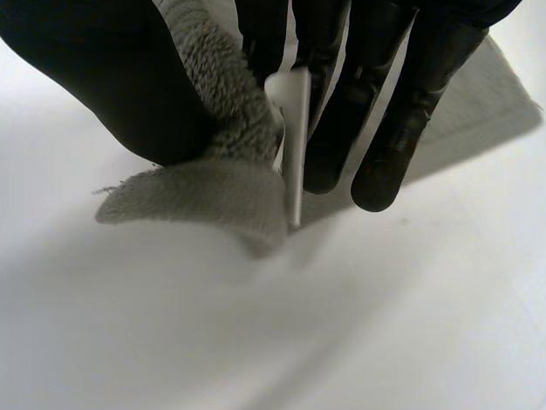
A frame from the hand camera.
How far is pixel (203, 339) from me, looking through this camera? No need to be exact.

6 in

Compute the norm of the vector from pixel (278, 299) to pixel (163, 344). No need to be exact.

2 in

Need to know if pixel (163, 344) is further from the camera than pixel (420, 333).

no

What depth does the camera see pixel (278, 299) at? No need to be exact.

7 in

